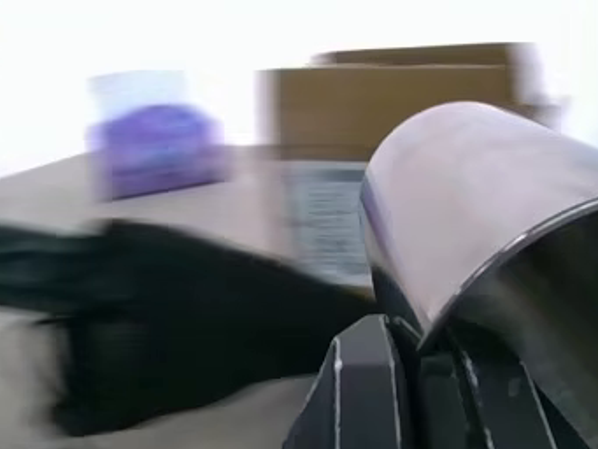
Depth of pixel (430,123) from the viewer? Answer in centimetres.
13.3 centimetres
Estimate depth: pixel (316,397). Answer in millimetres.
71 millimetres
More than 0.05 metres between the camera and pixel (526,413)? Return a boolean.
True
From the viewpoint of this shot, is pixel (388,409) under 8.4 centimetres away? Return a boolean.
True
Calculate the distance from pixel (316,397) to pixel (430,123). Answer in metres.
0.077 metres
